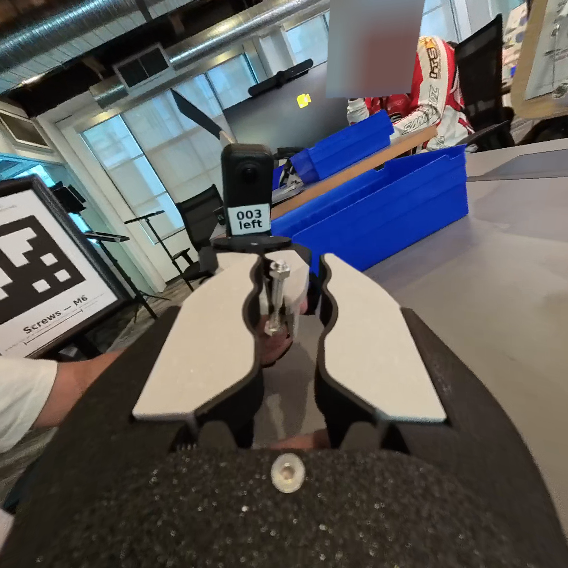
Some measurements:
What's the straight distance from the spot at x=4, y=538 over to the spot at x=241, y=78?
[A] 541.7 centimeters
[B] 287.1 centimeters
[A]

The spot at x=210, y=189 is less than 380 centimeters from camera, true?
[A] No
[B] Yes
[B]

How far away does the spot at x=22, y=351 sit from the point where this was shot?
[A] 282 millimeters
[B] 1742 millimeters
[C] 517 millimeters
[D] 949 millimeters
[C]

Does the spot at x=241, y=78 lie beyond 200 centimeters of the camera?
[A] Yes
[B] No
[A]

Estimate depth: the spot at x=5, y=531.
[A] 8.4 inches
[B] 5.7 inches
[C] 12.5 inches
[C]

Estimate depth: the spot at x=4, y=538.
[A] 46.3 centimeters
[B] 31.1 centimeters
[B]

